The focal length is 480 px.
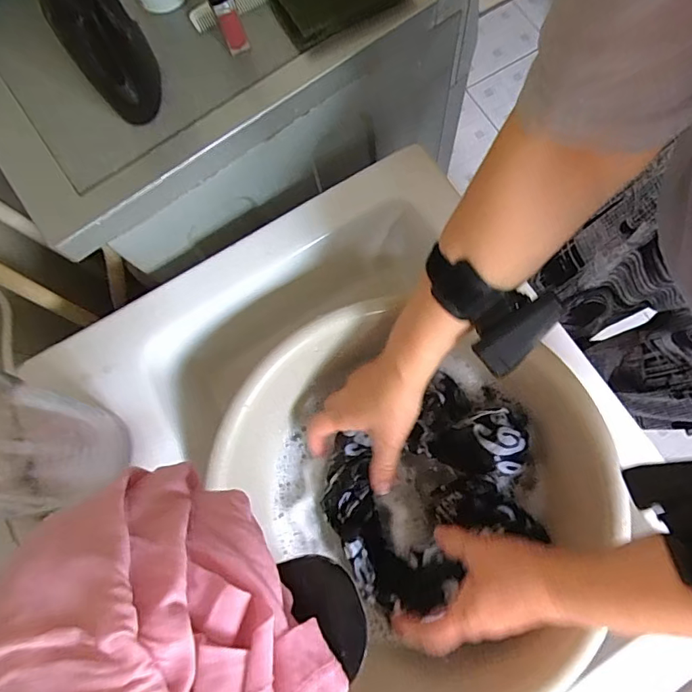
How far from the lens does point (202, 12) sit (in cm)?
41.4

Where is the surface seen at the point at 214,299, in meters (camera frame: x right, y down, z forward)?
(-0.125, -0.045, 0.462)

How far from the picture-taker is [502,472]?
438 millimetres

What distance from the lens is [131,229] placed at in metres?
0.42

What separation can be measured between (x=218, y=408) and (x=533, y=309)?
372mm

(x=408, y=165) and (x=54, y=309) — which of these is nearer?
(x=408, y=165)

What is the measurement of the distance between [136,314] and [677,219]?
18.30 inches

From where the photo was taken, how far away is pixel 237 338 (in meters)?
0.53

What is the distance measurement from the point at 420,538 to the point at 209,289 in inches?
11.97

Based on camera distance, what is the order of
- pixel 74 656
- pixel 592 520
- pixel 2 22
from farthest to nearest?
pixel 2 22 > pixel 592 520 > pixel 74 656

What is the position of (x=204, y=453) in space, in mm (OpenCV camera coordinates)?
(-158, 120, 554)

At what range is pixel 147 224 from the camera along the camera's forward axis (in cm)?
43.1

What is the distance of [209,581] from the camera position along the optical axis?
6.58 inches

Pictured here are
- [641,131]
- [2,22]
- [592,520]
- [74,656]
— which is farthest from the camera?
[2,22]

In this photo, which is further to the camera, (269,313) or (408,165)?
(269,313)

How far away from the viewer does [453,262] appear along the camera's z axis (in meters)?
0.33

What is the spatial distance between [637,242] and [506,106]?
102.1 centimetres

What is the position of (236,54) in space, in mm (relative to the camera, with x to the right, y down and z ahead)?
(-96, -259, 418)

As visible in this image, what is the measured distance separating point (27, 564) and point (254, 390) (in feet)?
0.83

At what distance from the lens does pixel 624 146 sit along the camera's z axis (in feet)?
0.80

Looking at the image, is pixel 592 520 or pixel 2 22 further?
pixel 2 22

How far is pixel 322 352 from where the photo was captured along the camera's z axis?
1.439 ft

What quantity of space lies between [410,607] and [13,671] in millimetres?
320
